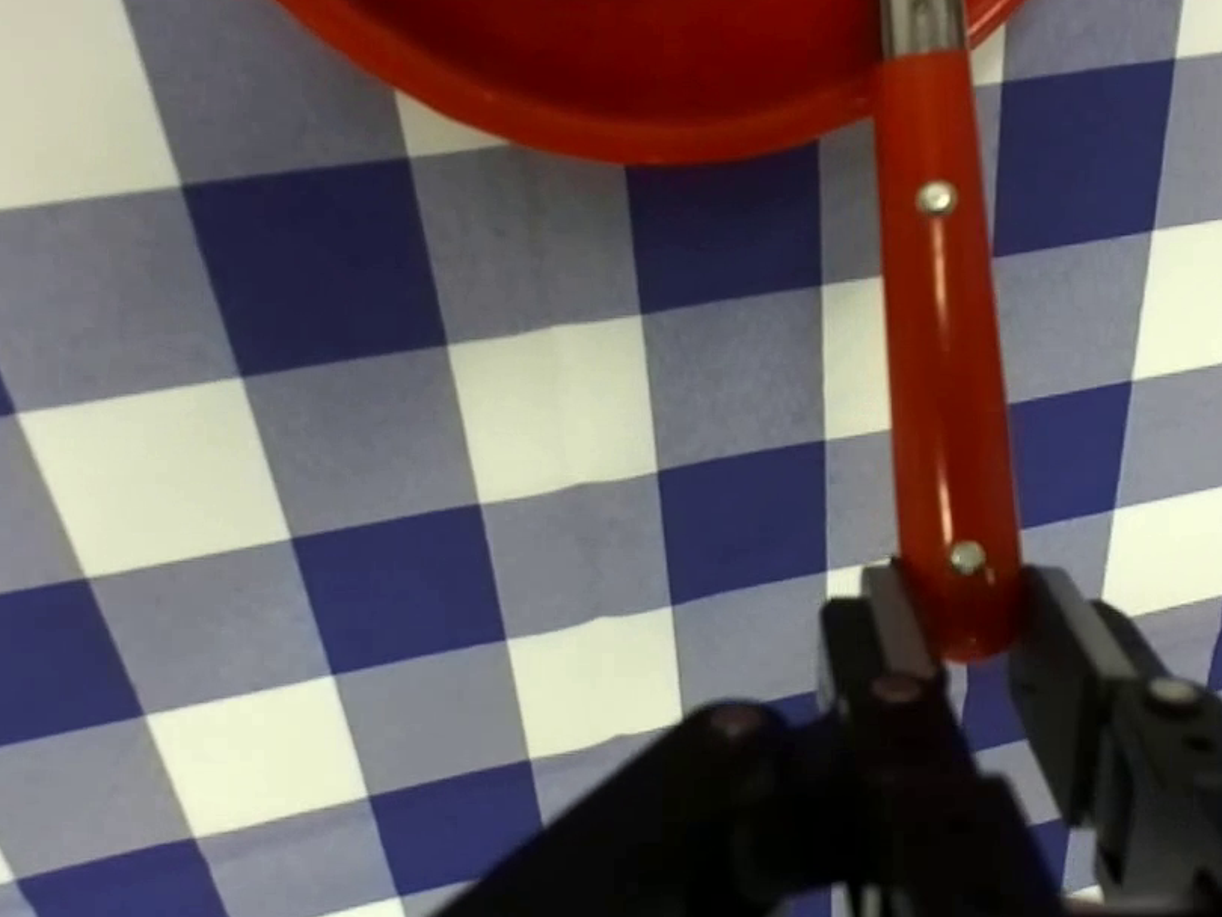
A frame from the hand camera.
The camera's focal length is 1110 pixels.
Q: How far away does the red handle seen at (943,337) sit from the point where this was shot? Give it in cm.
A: 15.8 centimeters
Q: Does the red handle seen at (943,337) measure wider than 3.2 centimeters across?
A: No
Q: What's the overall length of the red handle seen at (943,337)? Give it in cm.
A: 8.8 centimeters
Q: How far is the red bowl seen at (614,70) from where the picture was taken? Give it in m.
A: 0.202 meters
